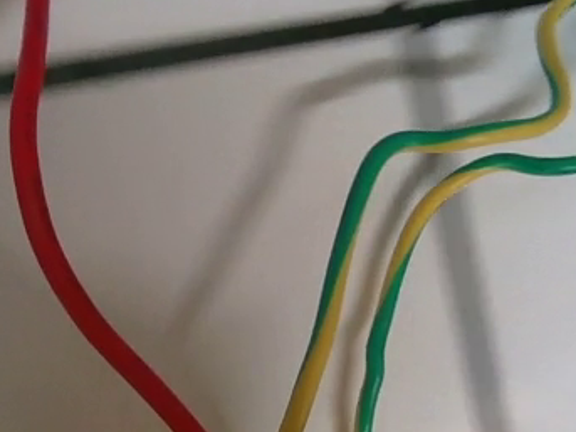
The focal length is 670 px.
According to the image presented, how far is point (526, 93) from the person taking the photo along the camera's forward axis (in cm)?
11.9

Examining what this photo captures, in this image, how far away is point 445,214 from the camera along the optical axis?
11.0cm

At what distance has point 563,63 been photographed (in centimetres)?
12.3

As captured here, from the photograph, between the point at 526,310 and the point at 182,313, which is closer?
the point at 182,313

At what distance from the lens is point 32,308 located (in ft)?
0.27

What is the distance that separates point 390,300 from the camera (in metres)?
0.10

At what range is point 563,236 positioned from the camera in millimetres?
122

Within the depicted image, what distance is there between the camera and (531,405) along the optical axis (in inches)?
4.62

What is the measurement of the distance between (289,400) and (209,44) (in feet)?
0.17

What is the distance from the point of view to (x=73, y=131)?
8.5 centimetres

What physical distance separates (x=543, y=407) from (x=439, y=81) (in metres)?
0.06

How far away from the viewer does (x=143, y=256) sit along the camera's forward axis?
0.289 ft

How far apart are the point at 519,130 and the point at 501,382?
0.04 meters

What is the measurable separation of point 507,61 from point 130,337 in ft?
0.26

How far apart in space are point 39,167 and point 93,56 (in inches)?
0.63

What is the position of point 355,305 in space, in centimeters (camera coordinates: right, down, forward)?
(1.0, 1.4, 10.2)

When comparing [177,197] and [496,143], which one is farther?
[496,143]

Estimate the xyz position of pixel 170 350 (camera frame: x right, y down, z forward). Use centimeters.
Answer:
(-1.6, 1.8, 8.9)

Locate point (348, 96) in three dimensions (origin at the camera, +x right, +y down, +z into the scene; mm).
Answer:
(9, -18, 103)

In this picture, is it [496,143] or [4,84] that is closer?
[4,84]

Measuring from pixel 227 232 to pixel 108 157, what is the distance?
19 mm
